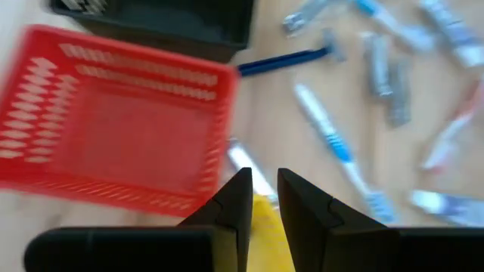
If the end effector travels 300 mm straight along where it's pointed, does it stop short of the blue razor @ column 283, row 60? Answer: No
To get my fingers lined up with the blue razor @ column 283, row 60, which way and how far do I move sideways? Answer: Right by 31 mm
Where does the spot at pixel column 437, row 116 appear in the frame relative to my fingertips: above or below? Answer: Above
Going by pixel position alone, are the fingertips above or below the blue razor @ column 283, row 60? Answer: Below
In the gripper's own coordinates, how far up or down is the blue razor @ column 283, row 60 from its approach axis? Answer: Up by 44 mm
